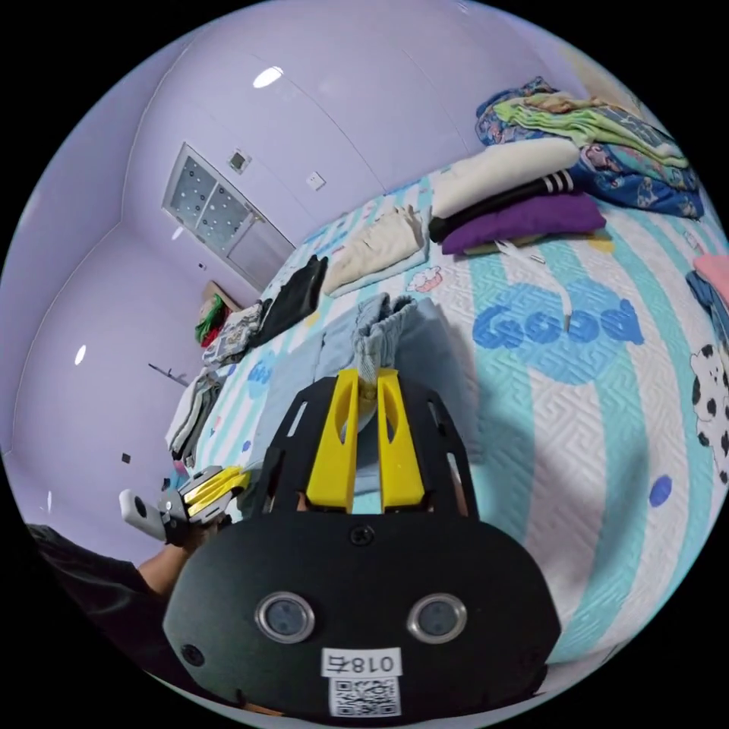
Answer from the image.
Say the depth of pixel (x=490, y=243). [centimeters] 29.2 cm
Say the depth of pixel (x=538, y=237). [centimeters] 24.4 cm
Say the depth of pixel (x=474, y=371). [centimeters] 23.3 cm
